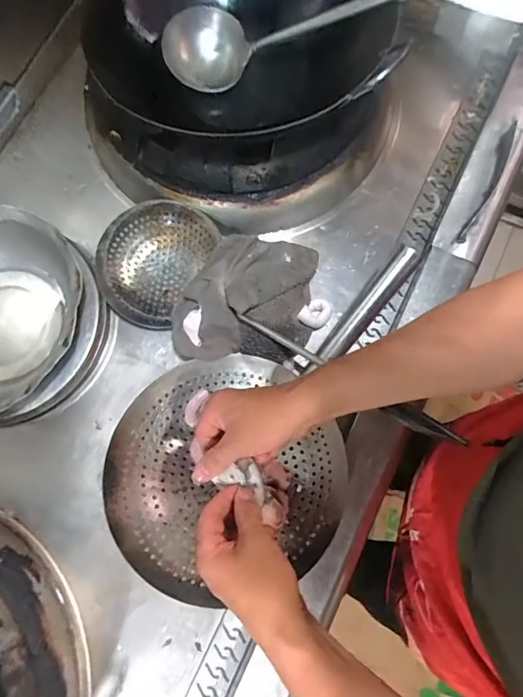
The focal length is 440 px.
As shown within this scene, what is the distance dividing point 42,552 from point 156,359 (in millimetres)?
312

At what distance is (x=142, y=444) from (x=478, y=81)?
86.7 cm

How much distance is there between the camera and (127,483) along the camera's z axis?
578mm

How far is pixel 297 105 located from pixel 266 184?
0.19 metres

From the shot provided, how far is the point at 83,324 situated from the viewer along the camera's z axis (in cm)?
63.3

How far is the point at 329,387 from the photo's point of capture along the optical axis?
1.354 feet

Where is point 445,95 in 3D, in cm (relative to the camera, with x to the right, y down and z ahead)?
(33.8, -46.4, 81.3)

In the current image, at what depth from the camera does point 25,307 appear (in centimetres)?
67.0

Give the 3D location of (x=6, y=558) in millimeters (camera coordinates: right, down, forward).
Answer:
(-336, 277, 583)

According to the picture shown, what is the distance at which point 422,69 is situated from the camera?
0.76m

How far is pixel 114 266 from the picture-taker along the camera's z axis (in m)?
0.68

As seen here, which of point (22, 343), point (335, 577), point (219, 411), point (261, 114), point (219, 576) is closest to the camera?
point (219, 576)

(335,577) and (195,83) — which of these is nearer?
(335,577)

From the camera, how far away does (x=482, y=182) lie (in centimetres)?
70.5

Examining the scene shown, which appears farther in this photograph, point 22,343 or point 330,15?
point 22,343

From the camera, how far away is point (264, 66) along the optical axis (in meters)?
0.68

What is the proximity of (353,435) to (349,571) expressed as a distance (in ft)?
0.58

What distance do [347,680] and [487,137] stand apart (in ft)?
2.50

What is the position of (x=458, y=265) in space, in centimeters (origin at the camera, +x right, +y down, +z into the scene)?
(29.4, -12.3, 65.9)

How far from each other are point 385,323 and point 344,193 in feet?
0.78

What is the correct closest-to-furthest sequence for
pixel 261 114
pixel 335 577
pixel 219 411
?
pixel 219 411, pixel 335 577, pixel 261 114

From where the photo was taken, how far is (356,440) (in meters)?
0.57

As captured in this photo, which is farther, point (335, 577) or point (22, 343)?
point (22, 343)
